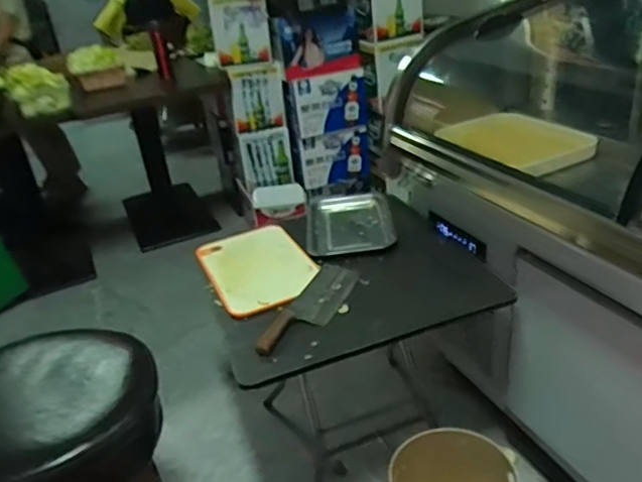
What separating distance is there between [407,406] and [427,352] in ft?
0.511

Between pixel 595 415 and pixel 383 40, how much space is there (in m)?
1.464

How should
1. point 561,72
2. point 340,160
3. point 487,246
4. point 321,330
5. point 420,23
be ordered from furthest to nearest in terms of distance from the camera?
point 340,160 → point 420,23 → point 561,72 → point 487,246 → point 321,330

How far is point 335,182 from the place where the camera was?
7.739 feet

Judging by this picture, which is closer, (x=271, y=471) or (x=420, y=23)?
(x=271, y=471)

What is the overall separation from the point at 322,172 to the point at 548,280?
1.321 m

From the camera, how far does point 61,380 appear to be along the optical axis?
1072mm

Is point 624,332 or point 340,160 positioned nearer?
point 624,332

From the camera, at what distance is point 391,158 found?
1.449 metres

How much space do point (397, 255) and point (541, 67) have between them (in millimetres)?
620

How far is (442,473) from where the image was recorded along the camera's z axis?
1.139 meters

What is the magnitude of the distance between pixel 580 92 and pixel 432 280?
0.716 meters

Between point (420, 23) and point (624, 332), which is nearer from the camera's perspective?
point (624, 332)

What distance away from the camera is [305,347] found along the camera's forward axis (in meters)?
1.052

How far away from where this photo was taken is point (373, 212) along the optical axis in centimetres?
148.6

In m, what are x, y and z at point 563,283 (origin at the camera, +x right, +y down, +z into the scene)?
(0.489, 0.086, 1.130)

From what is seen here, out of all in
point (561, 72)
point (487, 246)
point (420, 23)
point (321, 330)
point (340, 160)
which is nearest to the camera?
point (321, 330)

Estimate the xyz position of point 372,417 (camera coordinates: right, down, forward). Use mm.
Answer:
(135, 465, 1473)

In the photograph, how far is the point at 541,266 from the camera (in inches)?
44.72

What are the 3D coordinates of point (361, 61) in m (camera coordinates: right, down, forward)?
(0.154, -0.689, 2.150)

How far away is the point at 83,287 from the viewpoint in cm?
243.0

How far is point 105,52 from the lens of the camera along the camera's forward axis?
2.123m

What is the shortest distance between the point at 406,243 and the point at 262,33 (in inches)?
44.58
